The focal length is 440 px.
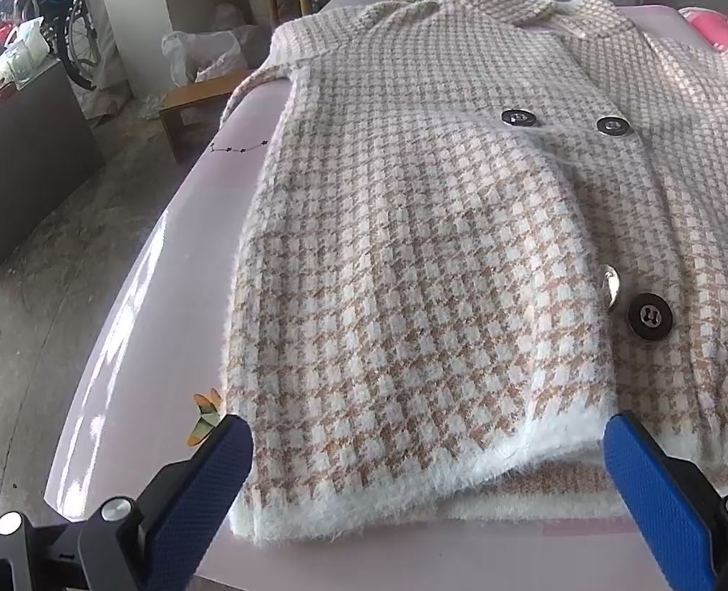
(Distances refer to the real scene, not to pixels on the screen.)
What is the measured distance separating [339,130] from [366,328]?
0.146m

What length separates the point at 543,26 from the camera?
36.8 centimetres

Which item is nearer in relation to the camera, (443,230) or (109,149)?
(443,230)

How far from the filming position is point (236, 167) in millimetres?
329

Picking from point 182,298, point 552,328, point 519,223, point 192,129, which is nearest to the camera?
point 552,328

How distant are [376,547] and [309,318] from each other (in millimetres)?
110

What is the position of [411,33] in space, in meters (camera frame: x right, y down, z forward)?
(0.036, -0.244, 0.356)

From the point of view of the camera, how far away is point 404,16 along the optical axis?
38.2cm

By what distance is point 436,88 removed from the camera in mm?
292

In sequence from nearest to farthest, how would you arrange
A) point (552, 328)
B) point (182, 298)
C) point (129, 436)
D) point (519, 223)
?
point (552, 328), point (519, 223), point (129, 436), point (182, 298)

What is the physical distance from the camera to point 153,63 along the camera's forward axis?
1440 mm

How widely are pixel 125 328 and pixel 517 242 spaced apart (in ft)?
0.800

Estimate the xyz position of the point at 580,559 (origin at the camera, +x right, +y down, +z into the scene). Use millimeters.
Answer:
(98, 127, 162)

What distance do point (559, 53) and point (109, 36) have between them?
1.891 metres

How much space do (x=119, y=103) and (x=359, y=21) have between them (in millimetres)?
1562

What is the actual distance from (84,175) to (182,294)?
131.2 cm

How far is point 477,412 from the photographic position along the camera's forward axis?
158 millimetres

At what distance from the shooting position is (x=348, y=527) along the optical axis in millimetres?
176

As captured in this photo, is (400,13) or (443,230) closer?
(443,230)

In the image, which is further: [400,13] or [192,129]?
[192,129]

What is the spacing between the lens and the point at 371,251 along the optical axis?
19.3 centimetres

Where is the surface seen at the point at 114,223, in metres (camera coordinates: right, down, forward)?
(-0.689, -0.193, 1.057)

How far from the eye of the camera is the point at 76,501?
19.8 centimetres
